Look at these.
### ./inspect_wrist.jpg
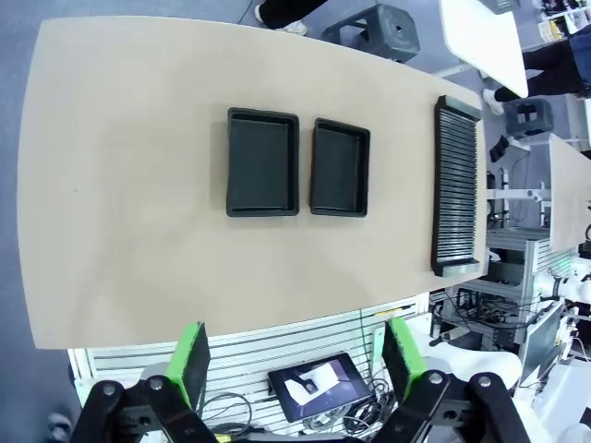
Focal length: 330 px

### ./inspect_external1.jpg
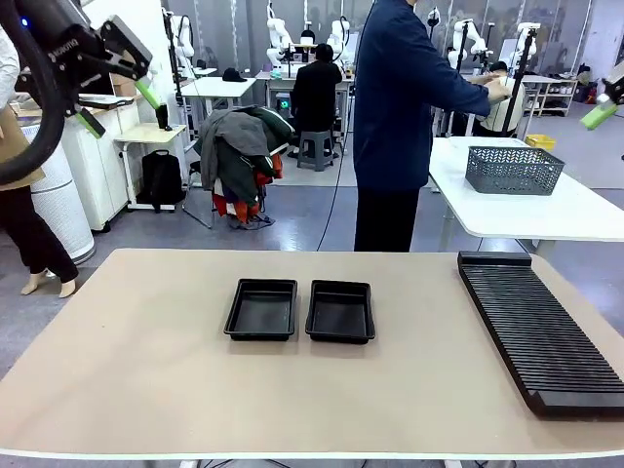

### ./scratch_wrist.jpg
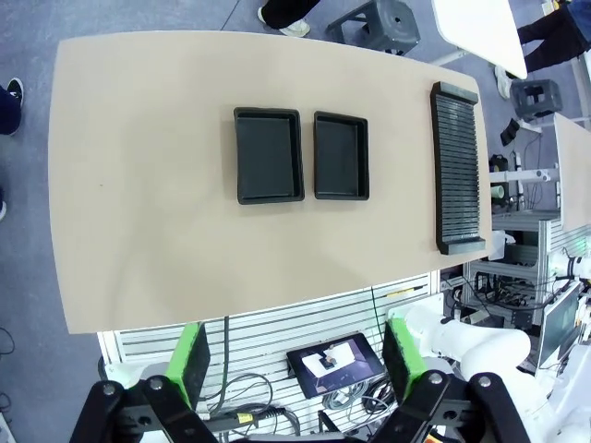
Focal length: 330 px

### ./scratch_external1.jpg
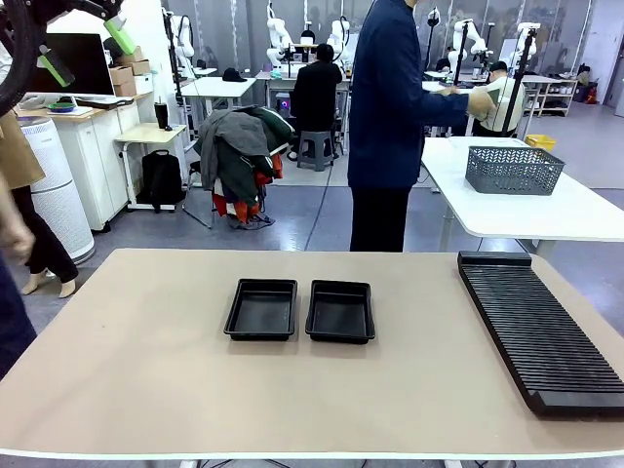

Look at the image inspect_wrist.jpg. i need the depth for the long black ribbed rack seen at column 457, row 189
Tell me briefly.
Roughly 840 mm from the viewpoint.

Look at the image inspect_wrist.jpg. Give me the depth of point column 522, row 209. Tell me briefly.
About 2760 mm from the camera.

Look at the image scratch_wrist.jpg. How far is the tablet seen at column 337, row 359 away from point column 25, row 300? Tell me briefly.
roughly 1376 mm

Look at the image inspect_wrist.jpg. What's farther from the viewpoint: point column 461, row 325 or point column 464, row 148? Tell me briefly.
Point column 461, row 325.

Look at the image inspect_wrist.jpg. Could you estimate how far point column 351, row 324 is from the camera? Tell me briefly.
Around 899 mm.

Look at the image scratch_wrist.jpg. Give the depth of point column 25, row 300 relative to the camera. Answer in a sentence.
Point column 25, row 300 sits about 1130 mm away.

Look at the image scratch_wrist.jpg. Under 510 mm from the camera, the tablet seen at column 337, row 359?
no

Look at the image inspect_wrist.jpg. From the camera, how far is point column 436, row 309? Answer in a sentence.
It's about 2087 mm away.

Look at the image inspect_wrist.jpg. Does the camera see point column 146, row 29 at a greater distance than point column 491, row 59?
no

